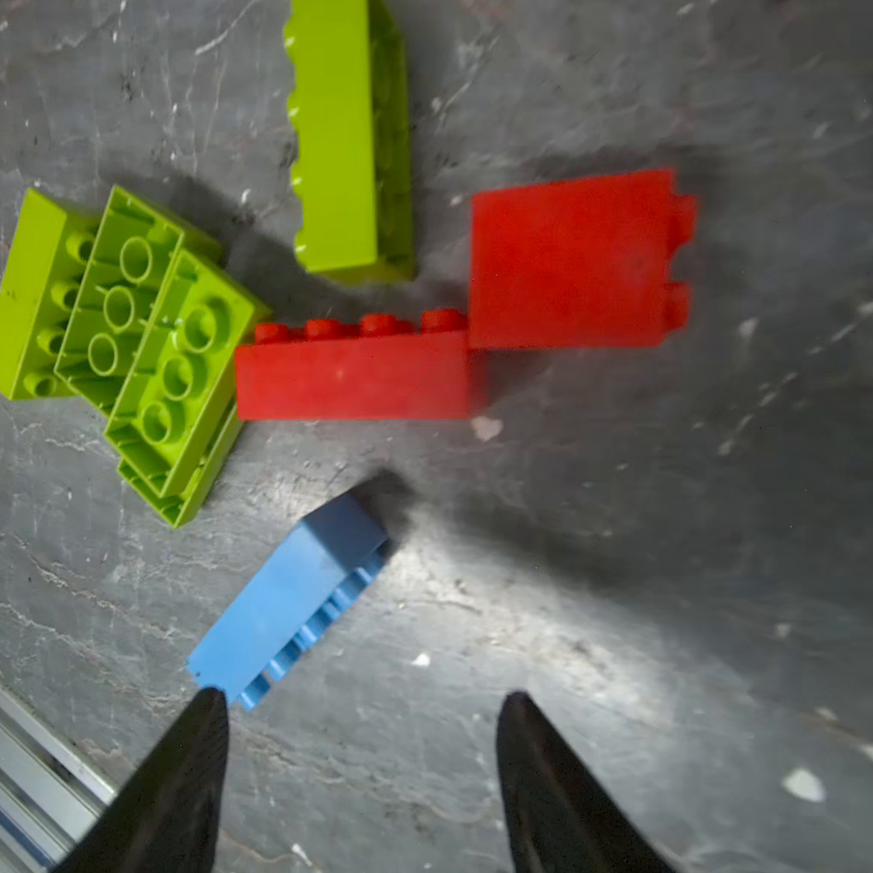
how far should the hand go to the side and up or down to be in front of the blue lego @ (328, 558)
[mm]
-> left: 13 millimetres; up: 1 millimetre
how far should the hand go to the side and up or down to be in front of the green lego @ (54, 237)
(A) right: 101 millimetres; up: 67 millimetres
(B) left: 101 millimetres; up: 67 millimetres
(C) right: 101 millimetres; down: 67 millimetres
(D) left: 101 millimetres; down: 67 millimetres
-> B
How much reach is still needed along the approach axis to get level with the blue lego @ (328, 558)?
(A) 22 millimetres
(B) 40 millimetres
(C) 12 millimetres
-> B
